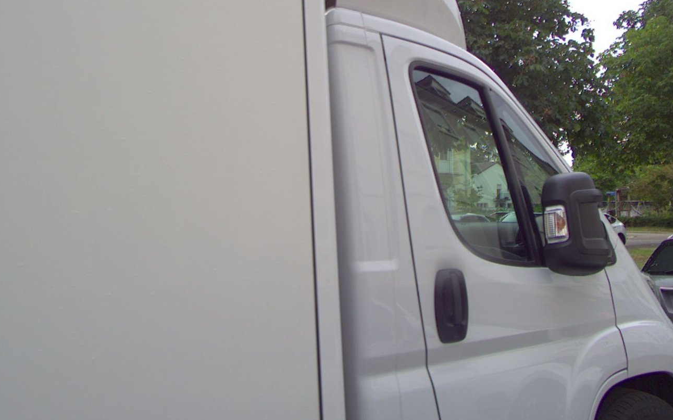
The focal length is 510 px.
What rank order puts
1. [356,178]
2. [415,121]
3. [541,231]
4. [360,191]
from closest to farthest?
[360,191], [356,178], [415,121], [541,231]

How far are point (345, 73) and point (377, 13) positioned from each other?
44 cm

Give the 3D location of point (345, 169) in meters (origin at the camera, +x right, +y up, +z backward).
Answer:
(0.02, 0.11, -1.41)

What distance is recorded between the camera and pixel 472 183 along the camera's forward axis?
1.68 meters

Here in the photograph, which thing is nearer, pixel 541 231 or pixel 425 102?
pixel 425 102

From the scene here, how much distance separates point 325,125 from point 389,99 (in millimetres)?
321

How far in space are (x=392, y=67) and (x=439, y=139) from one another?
0.88ft

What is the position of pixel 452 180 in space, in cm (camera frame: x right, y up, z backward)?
(37, 9, -165)

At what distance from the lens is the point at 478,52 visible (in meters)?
1.97

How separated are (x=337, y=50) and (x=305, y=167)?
15.2 inches

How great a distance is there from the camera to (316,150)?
1416 millimetres

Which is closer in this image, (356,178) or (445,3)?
(356,178)

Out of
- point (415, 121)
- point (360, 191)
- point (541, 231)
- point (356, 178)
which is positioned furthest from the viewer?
point (541, 231)

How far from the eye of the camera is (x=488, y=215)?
211 centimetres

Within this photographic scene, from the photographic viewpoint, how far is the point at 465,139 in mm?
1696

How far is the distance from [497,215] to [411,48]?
67 centimetres

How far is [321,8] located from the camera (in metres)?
1.65

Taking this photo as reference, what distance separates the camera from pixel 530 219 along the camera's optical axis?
1.83 metres

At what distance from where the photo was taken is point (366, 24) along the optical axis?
5.15 feet

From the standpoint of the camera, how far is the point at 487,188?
184 cm

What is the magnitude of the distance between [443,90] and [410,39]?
208 mm

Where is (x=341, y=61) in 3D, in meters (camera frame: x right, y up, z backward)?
(0.02, 0.40, -1.41)

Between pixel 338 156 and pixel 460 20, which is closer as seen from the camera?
pixel 338 156
